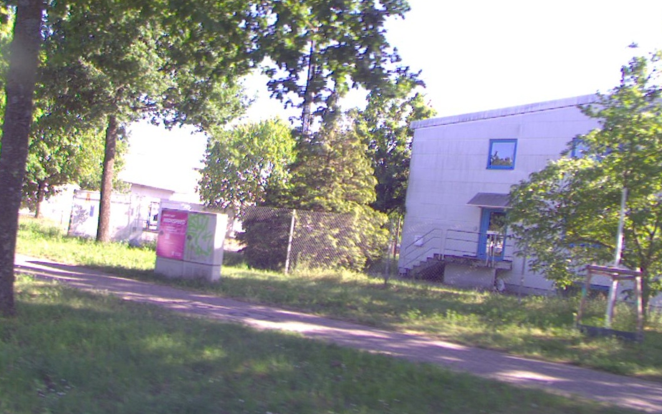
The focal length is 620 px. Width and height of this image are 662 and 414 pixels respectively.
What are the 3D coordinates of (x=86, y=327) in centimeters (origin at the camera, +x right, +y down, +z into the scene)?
(-259, 122, 631)

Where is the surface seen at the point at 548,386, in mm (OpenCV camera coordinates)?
(2380, 1897, 6870)

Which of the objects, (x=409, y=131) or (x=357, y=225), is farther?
(x=409, y=131)

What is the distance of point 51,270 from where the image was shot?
37.7ft

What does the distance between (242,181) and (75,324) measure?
44.1 m

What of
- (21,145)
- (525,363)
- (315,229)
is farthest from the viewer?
(315,229)

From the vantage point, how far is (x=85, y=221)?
20.8 metres

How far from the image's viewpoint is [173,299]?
9963mm

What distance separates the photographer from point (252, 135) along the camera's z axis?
5043 centimetres

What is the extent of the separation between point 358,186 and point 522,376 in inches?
486

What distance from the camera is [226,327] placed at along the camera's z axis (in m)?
7.39

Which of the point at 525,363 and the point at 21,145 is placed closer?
the point at 21,145

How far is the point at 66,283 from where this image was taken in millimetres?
10131

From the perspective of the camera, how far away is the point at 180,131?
8.52m

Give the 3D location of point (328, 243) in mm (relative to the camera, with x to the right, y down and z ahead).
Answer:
(-104, 995, 17385)

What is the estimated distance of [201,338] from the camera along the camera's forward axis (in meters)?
6.76

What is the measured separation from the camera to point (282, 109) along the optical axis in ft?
22.2

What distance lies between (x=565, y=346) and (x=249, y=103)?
1126 cm

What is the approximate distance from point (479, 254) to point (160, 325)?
68.0ft

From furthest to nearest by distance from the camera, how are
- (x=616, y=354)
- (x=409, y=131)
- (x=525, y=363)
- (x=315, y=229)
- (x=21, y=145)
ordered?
(x=409, y=131), (x=315, y=229), (x=616, y=354), (x=525, y=363), (x=21, y=145)

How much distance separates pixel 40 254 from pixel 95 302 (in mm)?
6226

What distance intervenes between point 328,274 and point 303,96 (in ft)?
33.6

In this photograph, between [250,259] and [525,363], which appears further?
[250,259]
